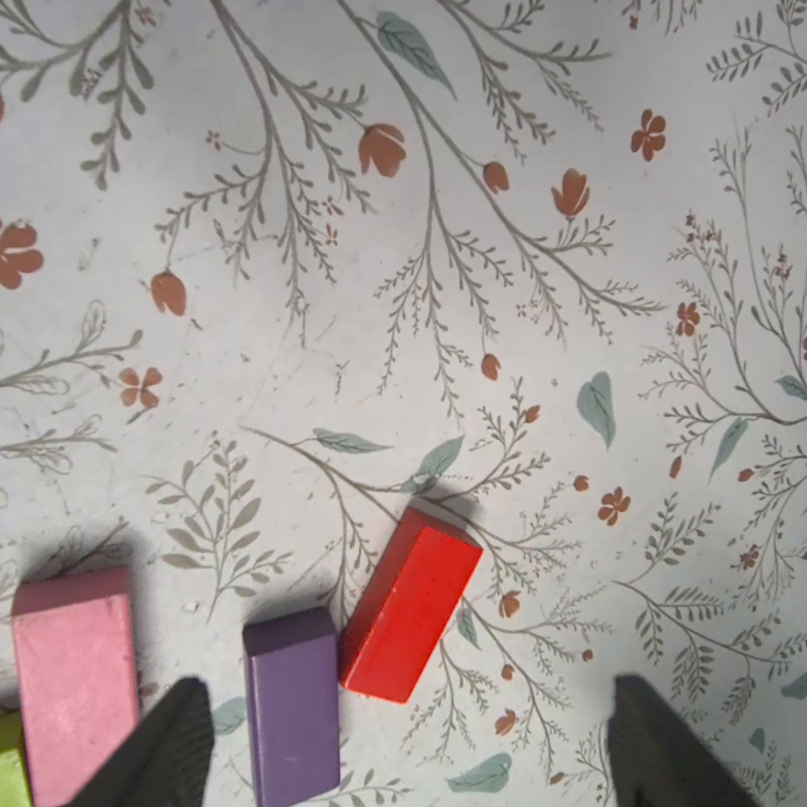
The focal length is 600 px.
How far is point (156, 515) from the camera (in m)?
0.178
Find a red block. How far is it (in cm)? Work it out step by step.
Location: (427, 565)
Endpoints: (362, 693), (448, 526)
Size in the image = sqrt((448 - 362)^2 + (693 - 526)^2) = 188 px
Physical size ≈ 6.2 cm
Depth = focal length * physical size / size in the image = 600 * 6.2 / 188 = 19.8 cm
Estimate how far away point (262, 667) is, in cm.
18.9
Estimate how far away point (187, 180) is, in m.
0.161
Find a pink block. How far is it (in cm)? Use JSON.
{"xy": [71, 618], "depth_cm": 15.9}
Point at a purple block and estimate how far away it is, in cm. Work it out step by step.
Location: (291, 647)
Endpoints: (288, 616), (301, 801)
Size in the image = sqrt((301 - 288)^2 + (801 - 616)^2) = 185 px
Physical size ≈ 6.4 cm
Depth = focal length * physical size / size in the image = 600 * 6.4 / 185 = 20.8 cm
